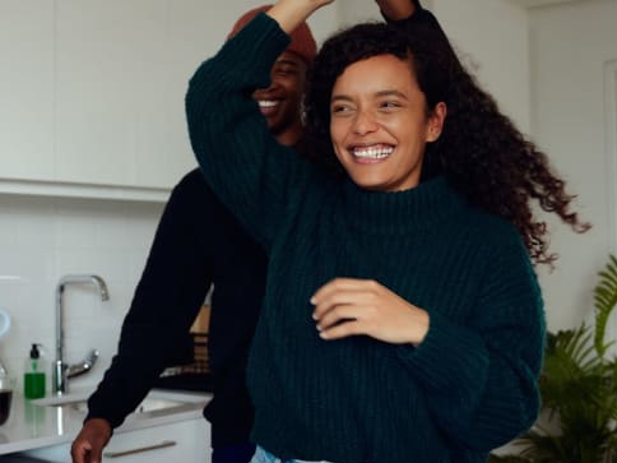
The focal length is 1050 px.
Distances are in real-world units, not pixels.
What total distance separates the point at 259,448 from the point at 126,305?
2.07 m

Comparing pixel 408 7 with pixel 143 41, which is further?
pixel 143 41

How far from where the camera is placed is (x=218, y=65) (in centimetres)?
161

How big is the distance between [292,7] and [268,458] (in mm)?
678

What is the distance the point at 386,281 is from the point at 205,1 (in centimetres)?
210

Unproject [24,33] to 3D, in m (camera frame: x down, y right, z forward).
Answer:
(-0.54, -0.77, 2.80)

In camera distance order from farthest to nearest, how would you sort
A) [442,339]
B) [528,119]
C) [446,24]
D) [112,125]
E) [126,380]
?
[528,119] → [446,24] → [112,125] → [126,380] → [442,339]

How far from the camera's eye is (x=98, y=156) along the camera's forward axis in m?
3.03

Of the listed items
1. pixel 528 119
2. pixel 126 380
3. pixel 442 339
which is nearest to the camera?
pixel 442 339

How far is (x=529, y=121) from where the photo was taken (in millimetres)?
5068

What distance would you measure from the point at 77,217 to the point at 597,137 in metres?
2.62

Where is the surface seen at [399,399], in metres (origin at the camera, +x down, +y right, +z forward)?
(0.23, 0.13, 1.47)

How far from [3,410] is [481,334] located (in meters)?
1.54

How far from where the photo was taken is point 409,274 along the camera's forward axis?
5.04 feet

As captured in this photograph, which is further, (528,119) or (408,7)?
(528,119)

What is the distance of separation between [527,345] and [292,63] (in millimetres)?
774

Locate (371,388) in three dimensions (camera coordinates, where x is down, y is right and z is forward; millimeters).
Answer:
(220, 88, 1485)

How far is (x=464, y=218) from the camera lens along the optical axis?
5.17 ft

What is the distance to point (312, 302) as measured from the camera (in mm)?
1439

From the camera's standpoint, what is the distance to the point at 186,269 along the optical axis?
1.98 metres

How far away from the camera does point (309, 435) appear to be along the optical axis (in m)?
1.49

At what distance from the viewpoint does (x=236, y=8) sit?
3555 millimetres

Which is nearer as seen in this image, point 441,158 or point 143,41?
point 441,158
